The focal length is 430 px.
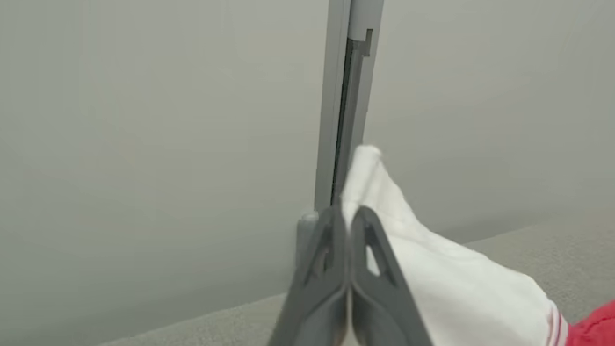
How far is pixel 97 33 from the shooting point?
43.6cm

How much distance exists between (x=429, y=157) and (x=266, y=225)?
26.7cm

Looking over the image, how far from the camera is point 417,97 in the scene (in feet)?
1.952

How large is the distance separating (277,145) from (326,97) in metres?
0.087

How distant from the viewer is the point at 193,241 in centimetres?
58.8

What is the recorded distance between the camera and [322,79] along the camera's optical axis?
1.747ft

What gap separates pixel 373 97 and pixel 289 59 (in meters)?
0.132

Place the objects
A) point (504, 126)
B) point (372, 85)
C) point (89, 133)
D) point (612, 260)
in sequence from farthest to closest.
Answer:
point (504, 126) → point (372, 85) → point (89, 133) → point (612, 260)

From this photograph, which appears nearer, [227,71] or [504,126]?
[227,71]

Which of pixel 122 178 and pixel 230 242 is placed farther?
pixel 230 242

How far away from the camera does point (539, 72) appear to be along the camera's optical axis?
0.631 m

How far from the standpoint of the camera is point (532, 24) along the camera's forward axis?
58.5 cm

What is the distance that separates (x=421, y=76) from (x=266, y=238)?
0.314 m

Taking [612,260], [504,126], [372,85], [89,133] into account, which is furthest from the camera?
[504,126]

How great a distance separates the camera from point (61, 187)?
1.638 ft

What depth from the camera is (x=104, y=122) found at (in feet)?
1.570

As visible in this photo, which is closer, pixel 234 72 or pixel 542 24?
pixel 234 72

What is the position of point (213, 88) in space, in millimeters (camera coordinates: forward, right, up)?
(496, -102, 93)

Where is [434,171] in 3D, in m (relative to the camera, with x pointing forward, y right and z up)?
(0.671, 0.202, 0.002)

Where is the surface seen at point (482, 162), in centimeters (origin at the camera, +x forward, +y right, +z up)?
(69.0, 29.1, 1.8)

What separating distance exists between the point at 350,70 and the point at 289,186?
174mm

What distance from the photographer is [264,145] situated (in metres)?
0.551

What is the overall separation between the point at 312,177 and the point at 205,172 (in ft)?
0.466
